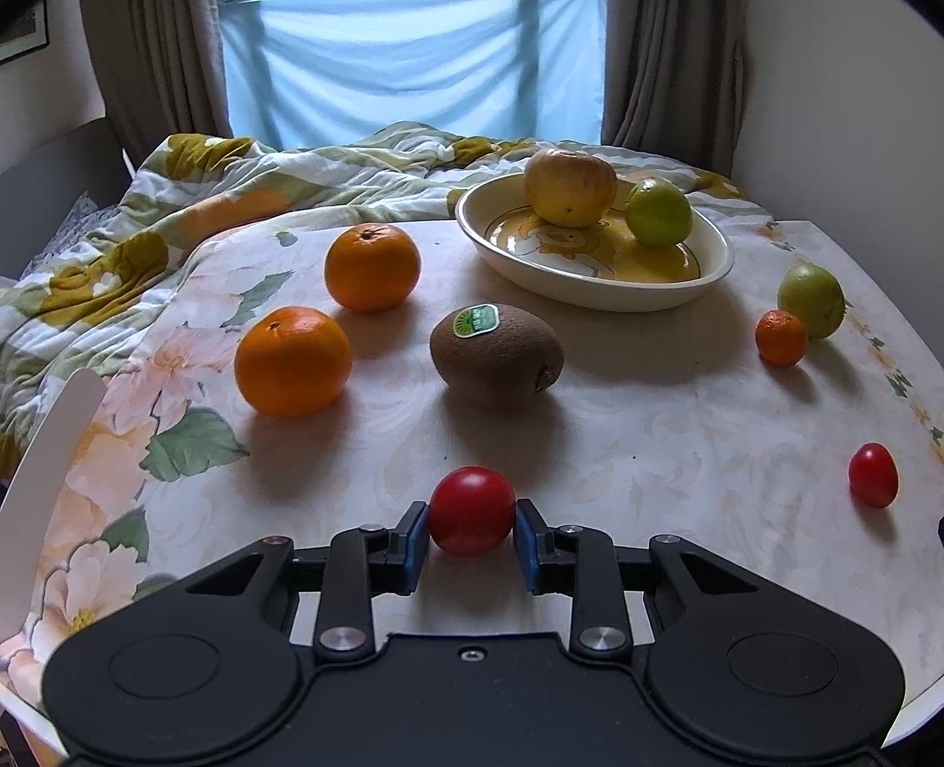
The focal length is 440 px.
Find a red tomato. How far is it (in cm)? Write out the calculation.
Location: (473, 501)
Edge pixels: (468, 556), (474, 466)
Size in the image = sqrt((474 - 468)**2 + (556 - 466)**2) = 90 px
True size ~ 3.0 cm
Distance = focal length * true size / size in the image = 440 * 3.0 / 90 = 14.7 cm
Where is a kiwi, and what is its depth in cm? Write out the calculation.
Location: (496, 355)
Edge pixels: (431, 355), (563, 355)
Size in the image = 563 - 431 = 132 px
True size ~ 5.9 cm
Distance = focal length * true size / size in the image = 440 * 5.9 / 132 = 19.7 cm
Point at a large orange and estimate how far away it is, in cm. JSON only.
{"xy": [293, 358], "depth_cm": 18.0}
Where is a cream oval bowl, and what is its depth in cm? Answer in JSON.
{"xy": [493, 198], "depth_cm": 32.1}
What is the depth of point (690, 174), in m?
0.919
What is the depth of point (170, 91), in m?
0.867
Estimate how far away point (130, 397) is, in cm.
21.6
